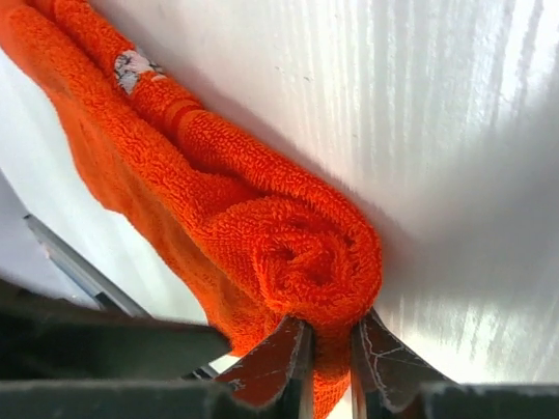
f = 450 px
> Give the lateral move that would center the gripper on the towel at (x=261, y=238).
0.021 metres to the left, roughly.
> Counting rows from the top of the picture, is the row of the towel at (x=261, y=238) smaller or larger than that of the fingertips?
The row number is smaller for the towel at (x=261, y=238).
